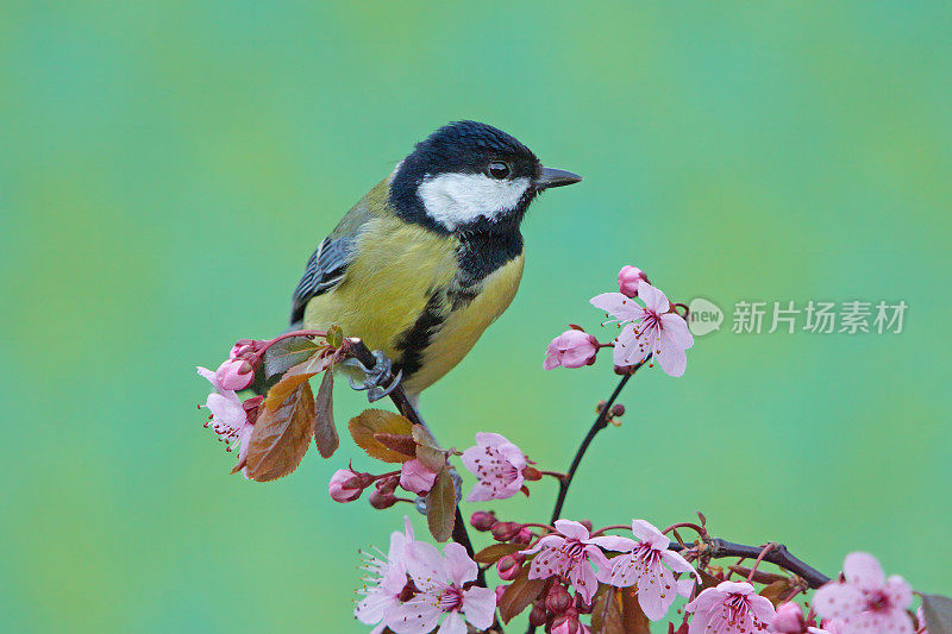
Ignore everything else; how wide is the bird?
5.2 centimeters
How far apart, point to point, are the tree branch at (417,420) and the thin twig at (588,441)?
4.4 centimeters
